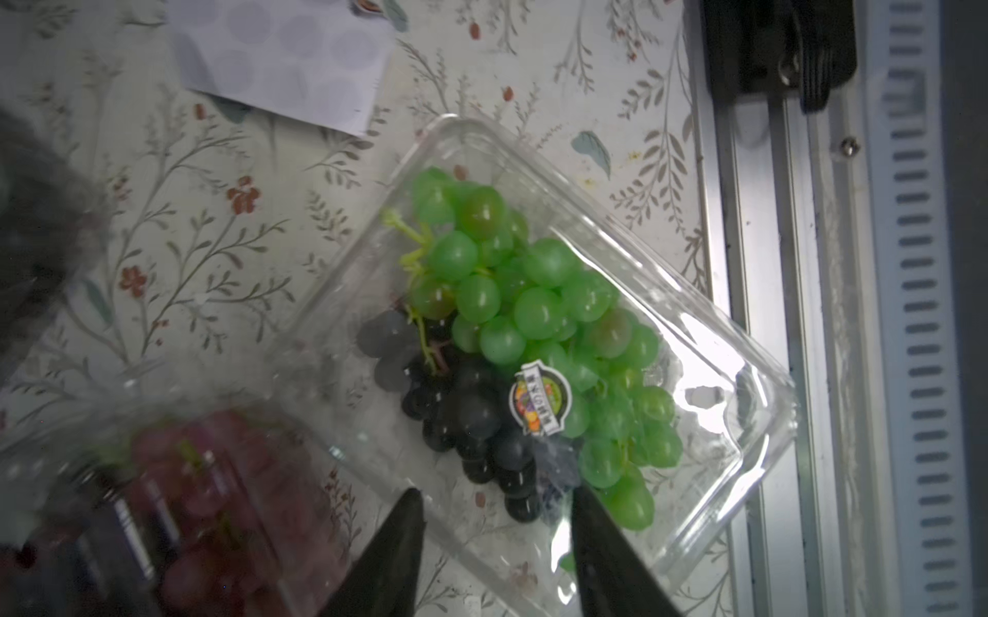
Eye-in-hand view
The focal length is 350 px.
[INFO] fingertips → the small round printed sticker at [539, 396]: 3.7 centimeters
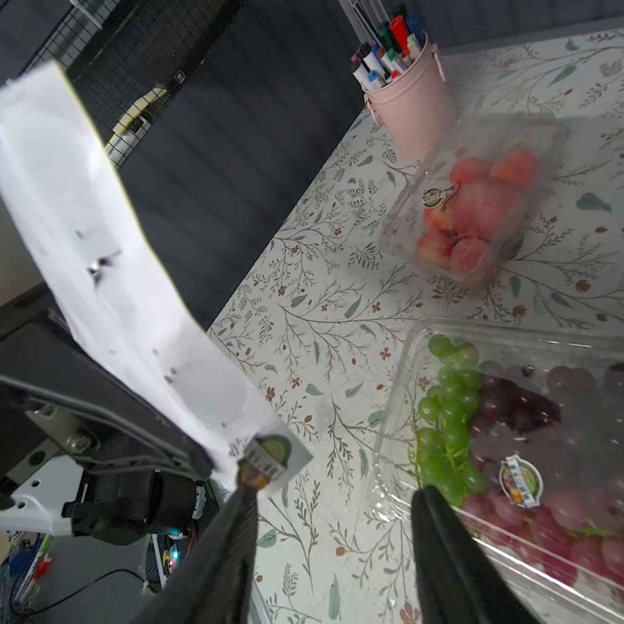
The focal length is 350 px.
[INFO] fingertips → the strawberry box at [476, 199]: 30.1 centimeters
